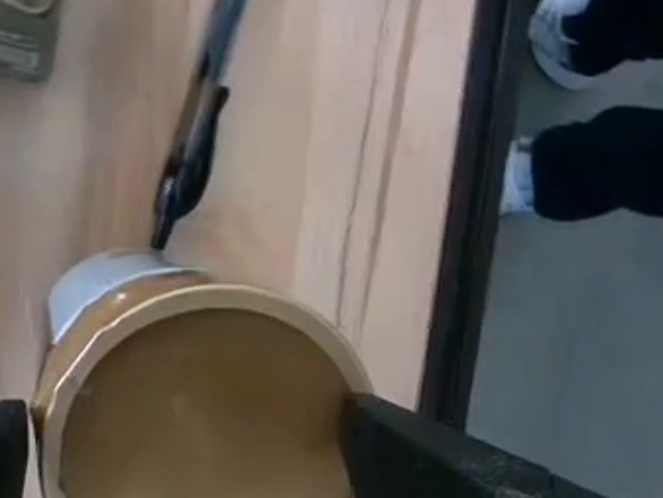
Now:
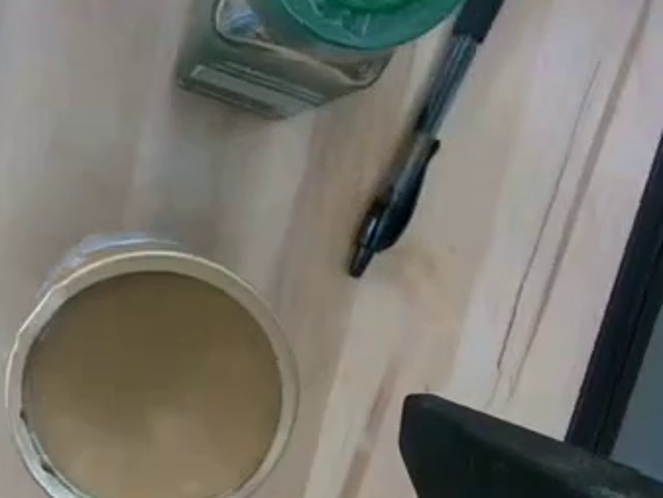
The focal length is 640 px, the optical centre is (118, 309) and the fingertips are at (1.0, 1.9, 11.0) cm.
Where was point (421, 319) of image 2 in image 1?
[246, 281]
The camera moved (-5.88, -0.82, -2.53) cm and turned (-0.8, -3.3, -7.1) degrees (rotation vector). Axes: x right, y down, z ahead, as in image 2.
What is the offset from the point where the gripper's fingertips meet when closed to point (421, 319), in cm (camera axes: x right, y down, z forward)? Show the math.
Same point in image 1: (246, 281)
Lens distortion: small
With the camera's turn undone = (246, 281) rotated by (0.8, 3.3, 7.1) degrees = (288, 290)
Parallax in x = 288 - 421 = -133 px
Pixels from centre = 288 - 118 = 170 px
Depth = (focal length · move right - pixels from centre · move ahead) / parallax = (640 · (-5.88) - 170 · (-2.53)) / (-133) = (-3763.2 - (-430.1)) / (-133) = -3333.1 / (-133) = 25.1 cm
Right of the camera ≈ 12.0 cm
Down from the camera ≈ 0.4 cm
From the fingertips = (right, down, depth) - fingertips = (12.0, 0.4, 25.1) - (1.0, 1.9, 11.0) = (11.0, -1.5, 14.1) cm
Would closing now pinch that exact spot? no
